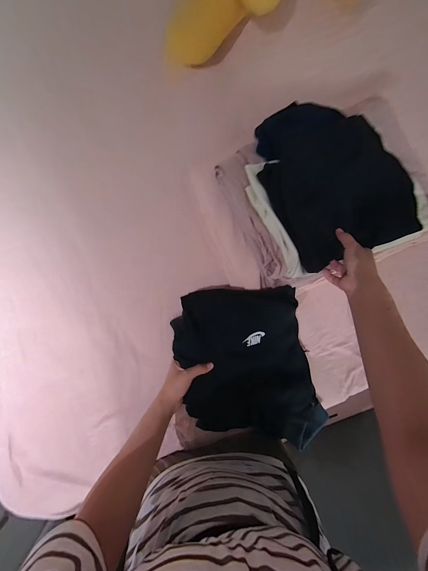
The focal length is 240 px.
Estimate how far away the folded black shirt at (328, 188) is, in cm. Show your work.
Edge pixels: (305, 103), (371, 249)
True size ≈ 30.9 cm
Apparent size = √((371 - 305)² + (249 - 103)²) = 160 px
Depth = focal length · true size / apparent size = 240 · 30.9 / 160 = 46.4 cm
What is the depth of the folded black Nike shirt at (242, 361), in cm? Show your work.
Edge pixels: (288, 285), (288, 441)
True size ≈ 33.1 cm
Apparent size = 441 - 285 = 156 px
Depth = focal length · true size / apparent size = 240 · 33.1 / 156 = 50.9 cm
